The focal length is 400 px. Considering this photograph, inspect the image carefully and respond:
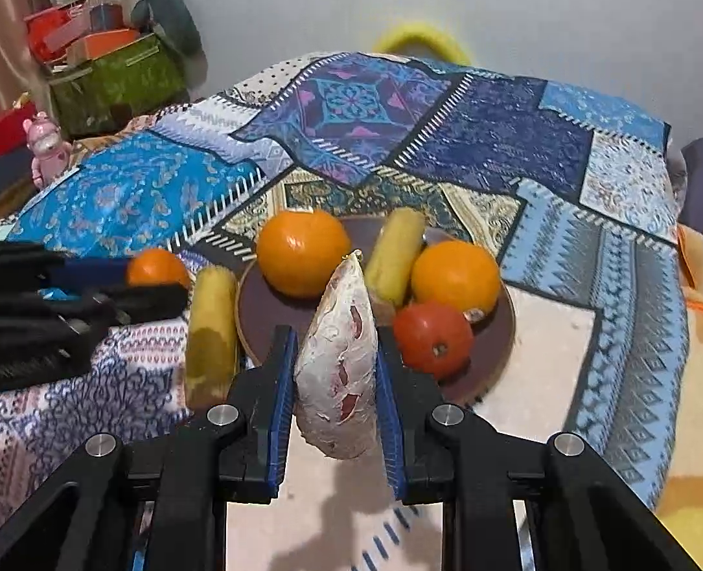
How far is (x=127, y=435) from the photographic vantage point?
8.61 inches

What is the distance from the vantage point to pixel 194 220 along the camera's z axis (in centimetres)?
35.2

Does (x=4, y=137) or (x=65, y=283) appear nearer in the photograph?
(x=65, y=283)

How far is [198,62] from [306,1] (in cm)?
57.8

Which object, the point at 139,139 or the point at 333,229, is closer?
the point at 333,229

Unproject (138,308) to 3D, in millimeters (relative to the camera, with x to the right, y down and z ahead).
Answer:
(-86, 11, 146)

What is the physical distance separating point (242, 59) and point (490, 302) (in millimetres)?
1509

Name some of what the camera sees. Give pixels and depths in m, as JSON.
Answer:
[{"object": "peeled citrus wedge", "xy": [339, 364], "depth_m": 0.106}]

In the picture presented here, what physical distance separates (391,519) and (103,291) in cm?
18.0

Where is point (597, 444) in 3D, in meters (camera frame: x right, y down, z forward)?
(0.153, 0.103, 0.202)

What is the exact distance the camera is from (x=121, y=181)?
1.200 feet

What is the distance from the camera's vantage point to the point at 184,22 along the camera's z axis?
3.927 ft

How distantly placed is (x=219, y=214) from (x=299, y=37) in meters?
1.186

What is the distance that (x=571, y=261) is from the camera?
1.016 ft

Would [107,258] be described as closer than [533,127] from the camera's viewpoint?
Yes

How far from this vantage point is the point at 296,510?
0.635 feet

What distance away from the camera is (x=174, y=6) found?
1.139m

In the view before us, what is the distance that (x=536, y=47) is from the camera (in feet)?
3.271
